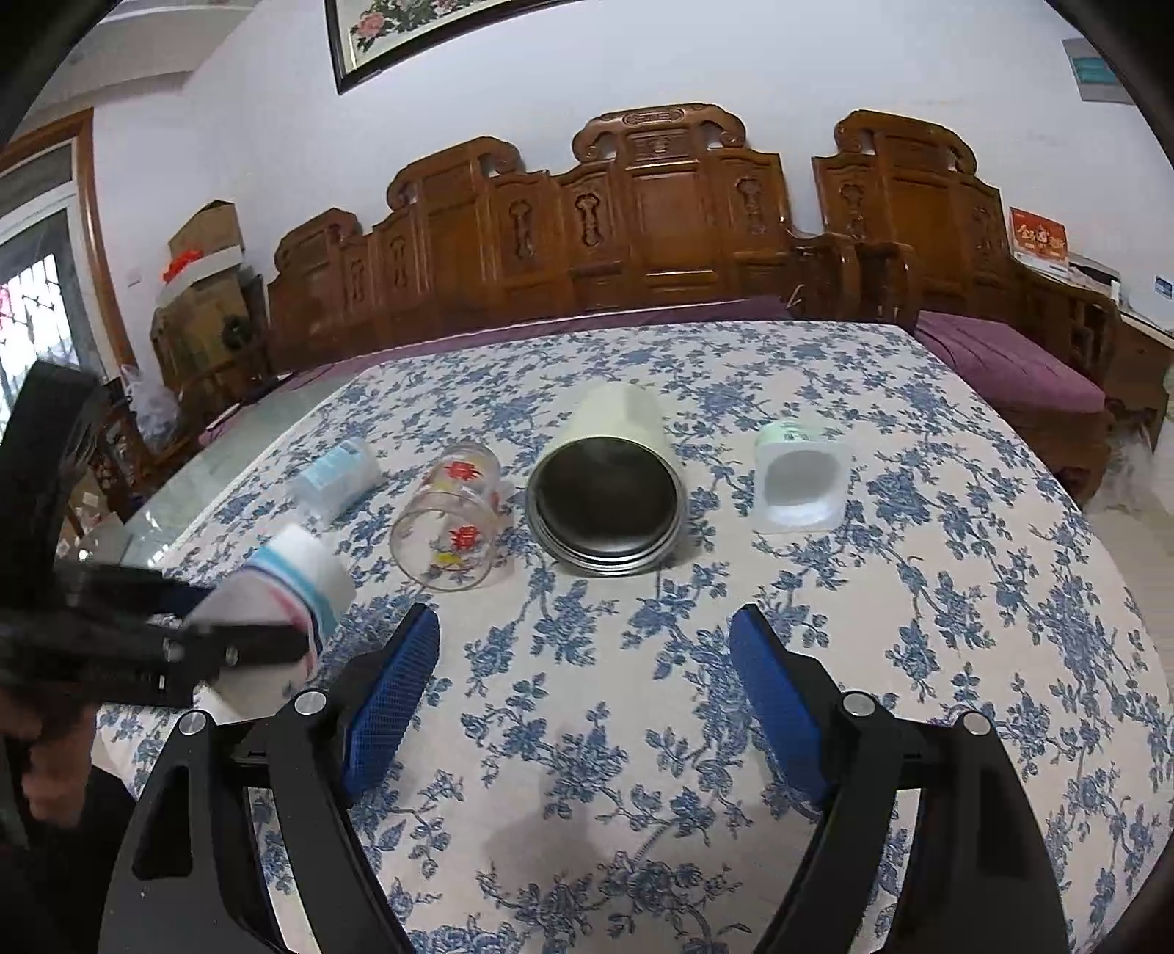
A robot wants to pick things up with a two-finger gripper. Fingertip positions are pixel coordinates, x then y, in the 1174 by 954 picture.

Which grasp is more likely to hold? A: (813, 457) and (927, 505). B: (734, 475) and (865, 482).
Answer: B

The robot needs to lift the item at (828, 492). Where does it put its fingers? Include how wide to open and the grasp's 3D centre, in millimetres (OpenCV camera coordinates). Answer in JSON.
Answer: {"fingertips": [[729, 483], [855, 472]], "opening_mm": 89, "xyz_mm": [135, -11, 268]}

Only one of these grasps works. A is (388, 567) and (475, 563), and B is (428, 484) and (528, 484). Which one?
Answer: B

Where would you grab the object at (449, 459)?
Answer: [[421, 522], [503, 517]]

